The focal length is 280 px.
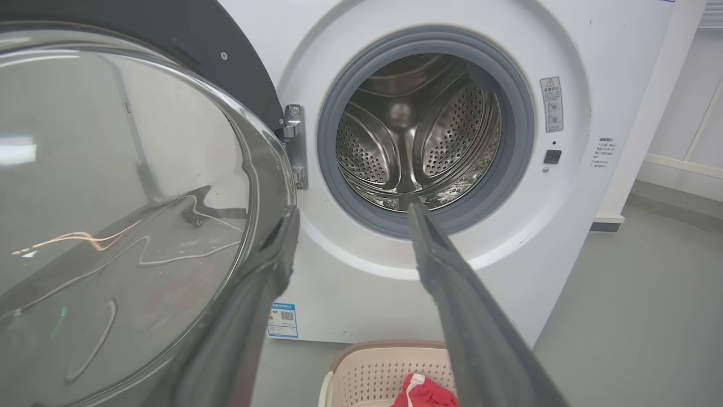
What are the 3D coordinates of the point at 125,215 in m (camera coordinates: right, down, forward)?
(-0.191, 0.015, 0.223)

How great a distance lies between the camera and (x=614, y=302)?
0.787 meters

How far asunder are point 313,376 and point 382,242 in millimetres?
336

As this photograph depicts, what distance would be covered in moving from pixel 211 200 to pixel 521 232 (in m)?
0.494

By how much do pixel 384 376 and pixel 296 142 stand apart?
46.3 cm

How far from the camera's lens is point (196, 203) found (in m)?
0.275

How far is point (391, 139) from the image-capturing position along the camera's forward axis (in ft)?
2.706

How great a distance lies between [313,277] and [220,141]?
1.176ft

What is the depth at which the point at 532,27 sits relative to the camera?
362 millimetres

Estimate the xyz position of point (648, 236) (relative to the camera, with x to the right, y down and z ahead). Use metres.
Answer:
(1.188, 0.158, 1.087)

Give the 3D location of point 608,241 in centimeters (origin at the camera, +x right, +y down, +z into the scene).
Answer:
(98.4, 17.2, 106.3)

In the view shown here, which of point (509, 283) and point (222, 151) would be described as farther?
point (509, 283)

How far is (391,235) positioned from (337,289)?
0.161 metres

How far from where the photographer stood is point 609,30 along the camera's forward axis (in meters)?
0.345

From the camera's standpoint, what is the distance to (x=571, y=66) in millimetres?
376

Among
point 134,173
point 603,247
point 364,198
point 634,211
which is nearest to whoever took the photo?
point 134,173

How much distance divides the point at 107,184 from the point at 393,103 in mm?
700

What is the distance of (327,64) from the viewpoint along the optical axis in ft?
1.340

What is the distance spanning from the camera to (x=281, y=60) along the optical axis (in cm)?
39.1

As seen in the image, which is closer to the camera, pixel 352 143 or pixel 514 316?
pixel 514 316

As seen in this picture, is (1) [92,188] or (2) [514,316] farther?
(2) [514,316]

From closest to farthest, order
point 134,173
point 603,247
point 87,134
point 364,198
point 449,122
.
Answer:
point 87,134, point 134,173, point 364,198, point 449,122, point 603,247

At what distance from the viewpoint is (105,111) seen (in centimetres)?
19.4
